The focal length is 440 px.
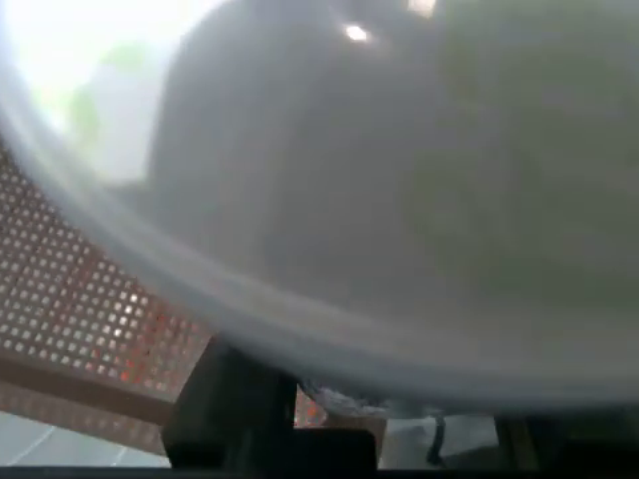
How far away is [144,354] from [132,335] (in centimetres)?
2.2

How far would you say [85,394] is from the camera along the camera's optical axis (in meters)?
0.367

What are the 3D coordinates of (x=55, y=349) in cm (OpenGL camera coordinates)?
(-22.6, -9.4, -39.1)

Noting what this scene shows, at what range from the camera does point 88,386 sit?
372mm

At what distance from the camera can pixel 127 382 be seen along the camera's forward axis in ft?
1.230

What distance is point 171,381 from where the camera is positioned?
0.376 m

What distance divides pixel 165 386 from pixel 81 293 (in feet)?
0.401

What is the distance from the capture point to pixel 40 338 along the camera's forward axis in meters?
0.397

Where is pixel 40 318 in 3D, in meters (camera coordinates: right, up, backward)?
(-0.246, -0.070, -0.404)

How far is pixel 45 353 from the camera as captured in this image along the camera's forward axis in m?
0.392

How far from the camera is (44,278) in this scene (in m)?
0.421

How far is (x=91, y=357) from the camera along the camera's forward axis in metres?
0.388

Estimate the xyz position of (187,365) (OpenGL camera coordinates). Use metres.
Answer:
(-0.112, -0.106, -0.382)

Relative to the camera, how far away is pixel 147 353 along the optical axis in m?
0.389
